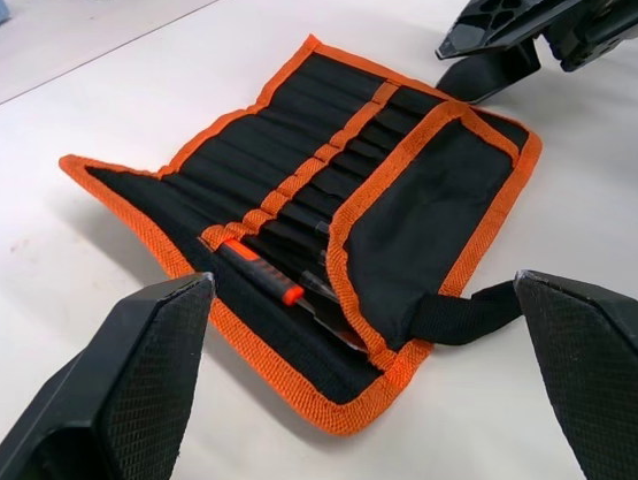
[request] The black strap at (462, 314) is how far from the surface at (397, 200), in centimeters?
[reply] Straight line: 6.6 cm.
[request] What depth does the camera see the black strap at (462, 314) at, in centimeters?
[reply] The camera is 17.3 cm from the black strap at (462, 314).
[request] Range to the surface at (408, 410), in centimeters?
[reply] 15.1 cm, roughly.
